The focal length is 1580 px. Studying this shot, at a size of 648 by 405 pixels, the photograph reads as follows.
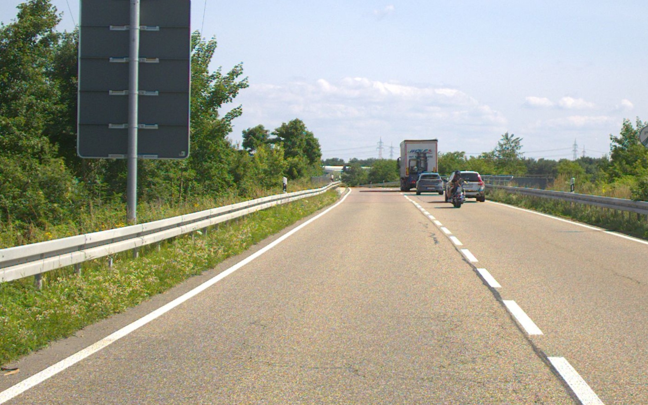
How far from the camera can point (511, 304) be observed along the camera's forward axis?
18.2 meters

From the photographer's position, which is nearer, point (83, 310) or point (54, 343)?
point (54, 343)

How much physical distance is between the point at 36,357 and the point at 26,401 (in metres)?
2.23

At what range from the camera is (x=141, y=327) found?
50.3ft

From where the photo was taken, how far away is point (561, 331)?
15.1 metres

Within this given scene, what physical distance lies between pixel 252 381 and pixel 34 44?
97.5 ft

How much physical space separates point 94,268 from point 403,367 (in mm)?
6684

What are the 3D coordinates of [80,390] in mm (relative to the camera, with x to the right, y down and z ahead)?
(-1659, 1272, 10845)

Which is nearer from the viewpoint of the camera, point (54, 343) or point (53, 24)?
point (54, 343)

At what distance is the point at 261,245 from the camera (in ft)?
99.2

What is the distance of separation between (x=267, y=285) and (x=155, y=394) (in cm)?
1030

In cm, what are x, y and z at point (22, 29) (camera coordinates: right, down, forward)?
(-793, -452, 4180)

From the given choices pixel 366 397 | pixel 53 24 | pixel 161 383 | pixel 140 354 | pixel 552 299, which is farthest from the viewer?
pixel 53 24

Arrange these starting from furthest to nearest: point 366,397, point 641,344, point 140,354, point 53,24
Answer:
point 53,24 > point 641,344 > point 140,354 > point 366,397

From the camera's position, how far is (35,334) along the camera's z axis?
1258cm

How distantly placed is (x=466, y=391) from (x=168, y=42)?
867 inches

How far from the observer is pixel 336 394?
10779mm

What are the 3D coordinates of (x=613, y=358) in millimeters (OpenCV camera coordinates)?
(2361, 1268, 12866)

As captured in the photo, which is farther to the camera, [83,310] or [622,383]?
[83,310]

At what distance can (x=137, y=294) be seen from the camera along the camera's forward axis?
54.4 ft

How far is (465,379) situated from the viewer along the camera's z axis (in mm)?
11566

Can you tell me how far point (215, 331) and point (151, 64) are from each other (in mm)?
17695

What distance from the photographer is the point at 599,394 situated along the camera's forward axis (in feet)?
35.4
